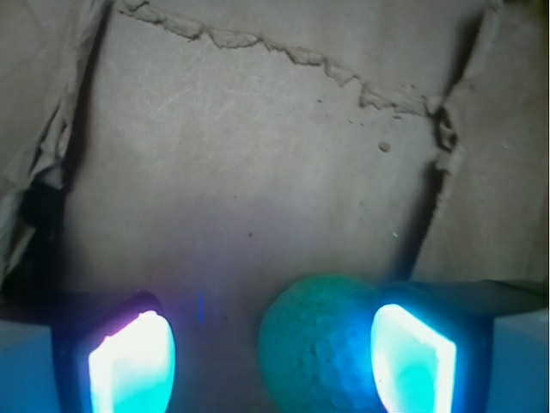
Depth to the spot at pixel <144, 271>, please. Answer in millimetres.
81
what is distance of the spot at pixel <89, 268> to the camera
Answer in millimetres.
78
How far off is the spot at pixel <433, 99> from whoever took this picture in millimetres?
83
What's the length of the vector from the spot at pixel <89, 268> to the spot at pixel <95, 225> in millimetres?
13
